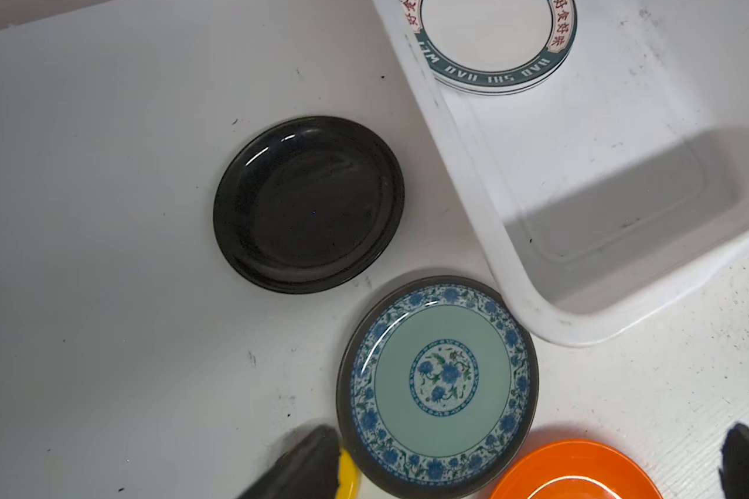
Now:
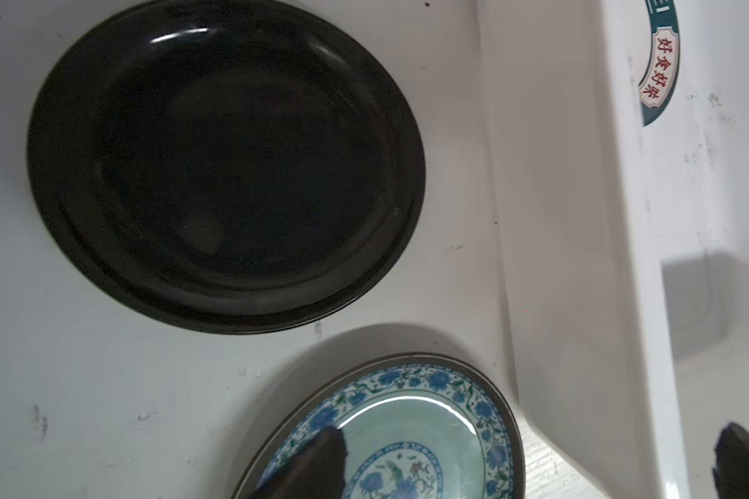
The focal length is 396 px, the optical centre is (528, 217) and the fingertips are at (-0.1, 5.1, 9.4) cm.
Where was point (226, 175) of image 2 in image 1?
[297, 215]
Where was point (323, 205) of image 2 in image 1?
[349, 212]
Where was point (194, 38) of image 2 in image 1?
[263, 155]
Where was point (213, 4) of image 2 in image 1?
[264, 135]
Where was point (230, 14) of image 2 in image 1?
[273, 136]
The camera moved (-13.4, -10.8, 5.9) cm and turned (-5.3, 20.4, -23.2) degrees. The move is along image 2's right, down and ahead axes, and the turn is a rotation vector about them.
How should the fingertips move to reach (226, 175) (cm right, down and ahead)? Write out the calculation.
Same point in image 1: (297, 215)
Lens distortion: small
With the camera's turn undone = (297, 215) rotated by (5.3, -20.4, 23.2) degrees = (81, 11)
Shift in y = 11 - 175 = -164 px
Pixels from centre = 11 - 217 = -206 px
Depth = (focal length × move down - pixels from centre × move ahead) / shift = (396 × (-10.8) - (-206) × 5.9) / (-164) = (-4276.8 - (-1215.4)) / (-164) = -3061.4 / (-164) = 18.7 cm
Right of the camera ≈ -14.3 cm
Down from the camera ≈ -1.8 cm
Offset = (right, down, depth) - fingertips = (-14.3, -1.8, 18.7) - (-0.1, 5.1, 9.4) = (-14.2, -6.9, 9.3) cm
Between the fingers? no
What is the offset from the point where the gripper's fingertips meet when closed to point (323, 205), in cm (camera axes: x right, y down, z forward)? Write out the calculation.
Same point in image 1: (349, 212)
Lens distortion: small
With the camera's turn undone = (349, 212) rotated by (5.3, -20.4, 23.2) degrees = (168, 44)
Shift in y = 44 - 205 = -161 px
Pixels from centre = 44 - 217 = -173 px
Depth = (focal length × move down - pixels from centre × move ahead) / shift = (396 × (-10.8) - (-173) × 5.9) / (-161) = (-4276.8 - (-1020.7)) / (-161) = -3256.1 / (-161) = 20.2 cm
Right of the camera = (x - centre x) × depth / focal length = (323 - 528) × 20.2 / 396 = -10.5 cm
Down from the camera = (y - centre y) × depth / focal length = (205 - 217) × 20.2 / 396 = -0.6 cm
Offset = (right, down, depth) - fingertips = (-10.5, -0.6, 20.2) - (-0.1, 5.1, 9.4) = (-10.4, -5.7, 10.8) cm
Between the fingers? no
